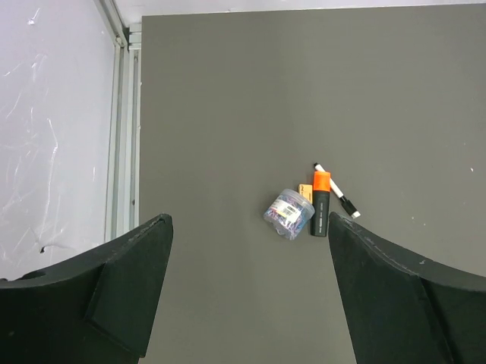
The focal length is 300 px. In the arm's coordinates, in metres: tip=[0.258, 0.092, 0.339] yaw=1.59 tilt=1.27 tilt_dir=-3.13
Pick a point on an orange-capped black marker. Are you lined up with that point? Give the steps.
Orange-capped black marker: at (321, 189)
Where the gripper would land if lowered straight down: (245, 277)
Gap right in the image: about 0.123 m
Gap up in the image: about 0.136 m
Image right, in the arm's axes = (cos(yaw), sin(yaw)) = (cos(1.59), sin(1.59)) = (-0.019, 1.000)
Image up, in the arm's axes = (-sin(yaw), cos(yaw)) = (-1.000, -0.019)
Move = gap right * image right + gap up * image up = 0.123 * (-0.019, 1.000) + 0.136 * (-1.000, -0.019) = (-0.138, 0.120) m
Goal = tip + move = (0.258, 0.092) + (-0.138, 0.120) = (0.120, 0.212) m
Length of the move = sqrt((-0.138)^2 + 0.120^2) = 0.183 m
Lined up (within 0.02 m)? 0.183 >= 0.02, so no
